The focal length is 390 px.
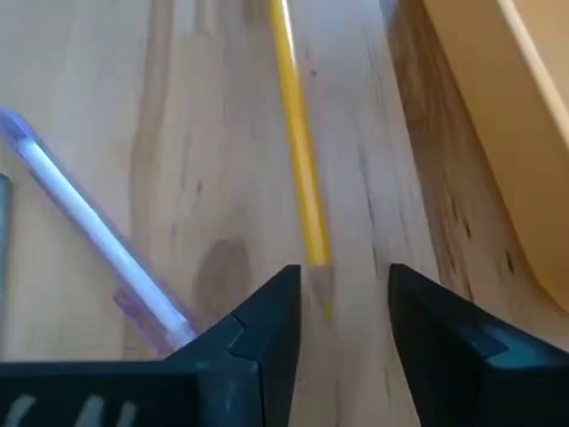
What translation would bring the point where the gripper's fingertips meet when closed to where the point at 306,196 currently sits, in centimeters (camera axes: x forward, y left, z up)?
(1.8, 1.1, 2.4)

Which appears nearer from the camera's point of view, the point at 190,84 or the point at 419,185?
the point at 419,185

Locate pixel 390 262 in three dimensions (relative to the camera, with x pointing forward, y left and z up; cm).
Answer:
(11.3, -3.2, -1.5)

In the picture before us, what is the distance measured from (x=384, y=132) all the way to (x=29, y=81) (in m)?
0.144

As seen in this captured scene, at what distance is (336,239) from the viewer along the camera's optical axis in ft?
0.389

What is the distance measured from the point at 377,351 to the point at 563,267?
0.054 m

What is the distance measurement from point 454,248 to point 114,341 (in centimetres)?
10.4

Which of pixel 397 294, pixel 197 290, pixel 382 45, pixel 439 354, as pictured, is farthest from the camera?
pixel 382 45

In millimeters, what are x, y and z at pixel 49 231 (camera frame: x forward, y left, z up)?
(133, 78, -6)

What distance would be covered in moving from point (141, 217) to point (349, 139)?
0.245ft

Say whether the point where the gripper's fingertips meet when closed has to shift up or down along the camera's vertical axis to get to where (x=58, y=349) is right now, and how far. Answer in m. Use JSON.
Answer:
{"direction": "down", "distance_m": 0.021}

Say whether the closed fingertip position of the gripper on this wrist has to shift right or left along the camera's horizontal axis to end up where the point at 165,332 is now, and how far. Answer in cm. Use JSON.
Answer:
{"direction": "left", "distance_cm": 5.3}

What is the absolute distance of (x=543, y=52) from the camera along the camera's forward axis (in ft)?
0.441

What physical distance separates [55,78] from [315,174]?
116mm

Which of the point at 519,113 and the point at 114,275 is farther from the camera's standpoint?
the point at 114,275

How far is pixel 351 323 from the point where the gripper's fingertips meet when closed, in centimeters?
1.2

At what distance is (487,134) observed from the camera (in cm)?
11.8

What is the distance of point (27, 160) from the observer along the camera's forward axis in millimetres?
142

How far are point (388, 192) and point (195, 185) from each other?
0.212ft

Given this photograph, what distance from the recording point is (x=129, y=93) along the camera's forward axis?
153 mm

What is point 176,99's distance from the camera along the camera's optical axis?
14.9 cm

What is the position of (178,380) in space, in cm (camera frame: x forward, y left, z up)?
(3.6, 1.0, -1.5)

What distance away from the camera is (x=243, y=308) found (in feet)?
0.251

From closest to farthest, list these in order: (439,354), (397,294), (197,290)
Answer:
1. (439,354)
2. (397,294)
3. (197,290)

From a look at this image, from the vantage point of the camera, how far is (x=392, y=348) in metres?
0.104

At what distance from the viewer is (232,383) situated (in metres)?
0.046

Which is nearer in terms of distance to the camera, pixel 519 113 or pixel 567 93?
pixel 519 113
